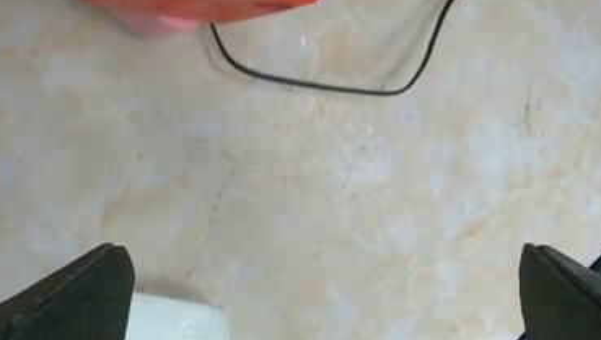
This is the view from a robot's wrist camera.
The spot at pixel (491, 114) sits 0.346 m from the camera.
In this photo, of the spot at pixel (219, 228) and the spot at pixel (100, 252), the more distant one is the spot at pixel (219, 228).
The z-distance from the camera to the spot at pixel (564, 321) is 0.118 m.
The z-distance from the camera to the spot at pixel (181, 262) is 0.292 m.
Relative to the camera, the spot at pixel (391, 142) sits at a depth of 0.326 m.
A straight line from the spot at pixel (491, 114) to the spot at pixel (489, 243) would be 0.064 m long.
The depth at the spot at pixel (489, 243) is 0.351 m.
